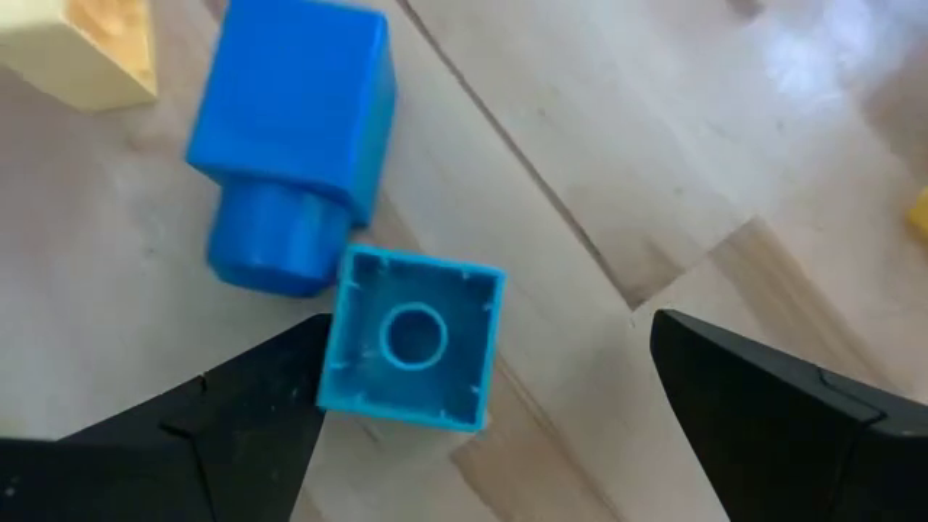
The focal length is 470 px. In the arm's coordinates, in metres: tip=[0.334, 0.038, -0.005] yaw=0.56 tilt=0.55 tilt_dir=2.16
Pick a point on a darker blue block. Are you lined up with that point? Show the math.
Darker blue block: pixel (297, 131)
Where the gripper would land: (506, 339)
Error right in the picture ~ -0.041 m
Error up in the picture ~ 0.038 m
Picture right, in the arm's axes = (cos(yaw), sin(yaw)) = (cos(0.56), sin(0.56)) = (0.847, 0.531)
Picture up, in the arm's axes = (-sin(yaw), cos(yaw)) = (-0.531, 0.847)
Move = error right * picture right + error up * picture up = -0.041 * (0.847, 0.531) + 0.038 * (-0.531, 0.847) = (-0.055, 0.010) m
Target = tip + move = (0.334, 0.038) + (-0.055, 0.010) = (0.279, 0.048) m
Length of the move = sqrt((-0.055)**2 + 0.010**2) = 0.056 m
Lined up (within 0.02 m)? 0.056 >= 0.02, so no
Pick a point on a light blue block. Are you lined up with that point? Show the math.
Light blue block: pixel (413, 341)
Where the gripper would land: (506, 339)
Error right in the picture ~ -0.019 m
Error up in the picture ~ -0.001 m
Picture right, in the arm's axes = (cos(yaw), sin(yaw)) = (cos(0.56), sin(0.56)) = (0.847, 0.531)
Picture up, in the arm's axes = (-sin(yaw), cos(yaw)) = (-0.531, 0.847)
Move = error right * picture right + error up * picture up = -0.019 * (0.847, 0.531) + (-0.001) * (-0.531, 0.847) = (-0.016, -0.011) m
Target = tip + move = (0.334, 0.038) + (-0.016, -0.011) = (0.318, 0.027) m
Length of the move = sqrt((-0.016)**2 + (-0.011)**2) = 0.019 m
Lined up (within 0.02 m)? 0.019 < 0.02, so yes
